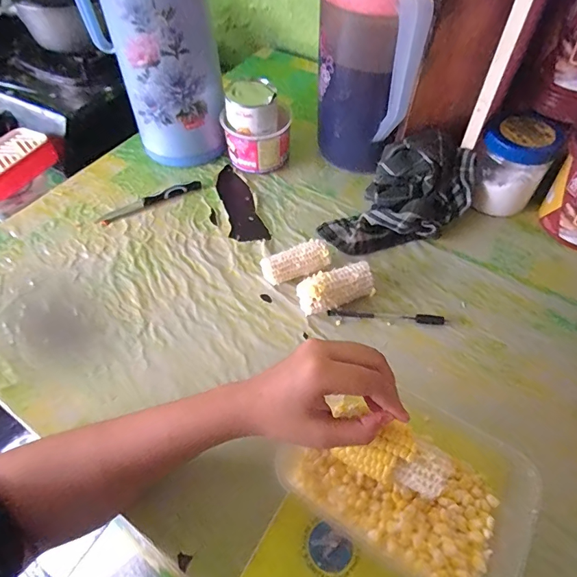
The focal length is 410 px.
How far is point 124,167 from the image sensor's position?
0.645 metres

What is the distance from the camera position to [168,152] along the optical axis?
62.4 centimetres

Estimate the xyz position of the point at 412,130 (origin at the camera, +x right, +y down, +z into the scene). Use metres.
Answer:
(0.164, -0.209, 0.539)

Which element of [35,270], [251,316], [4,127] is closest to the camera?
[251,316]

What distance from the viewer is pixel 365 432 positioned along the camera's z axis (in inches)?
11.12

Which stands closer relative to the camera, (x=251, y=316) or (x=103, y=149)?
(x=251, y=316)

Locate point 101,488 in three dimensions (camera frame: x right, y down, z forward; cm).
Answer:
(-14.0, 14.9, 30.5)

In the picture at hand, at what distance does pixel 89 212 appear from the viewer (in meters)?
0.584

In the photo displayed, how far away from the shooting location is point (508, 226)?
557 mm

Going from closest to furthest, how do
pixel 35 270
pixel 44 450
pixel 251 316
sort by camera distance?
pixel 44 450 < pixel 251 316 < pixel 35 270

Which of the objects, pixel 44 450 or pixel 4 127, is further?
pixel 4 127

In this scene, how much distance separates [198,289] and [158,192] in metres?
0.194

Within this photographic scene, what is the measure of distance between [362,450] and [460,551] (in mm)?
96

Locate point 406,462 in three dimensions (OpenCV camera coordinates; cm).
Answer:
(8.6, 12.7, 30.0)

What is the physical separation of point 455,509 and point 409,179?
37.2cm

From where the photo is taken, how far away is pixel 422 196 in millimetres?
524

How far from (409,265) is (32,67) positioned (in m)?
0.771

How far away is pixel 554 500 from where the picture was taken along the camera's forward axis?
350mm

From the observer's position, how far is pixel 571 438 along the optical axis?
37.7 centimetres

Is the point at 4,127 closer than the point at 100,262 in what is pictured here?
No

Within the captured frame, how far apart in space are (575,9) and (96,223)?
63.9 cm

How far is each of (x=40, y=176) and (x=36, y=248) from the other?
0.605 ft

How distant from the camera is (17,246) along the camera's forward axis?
1.799 ft
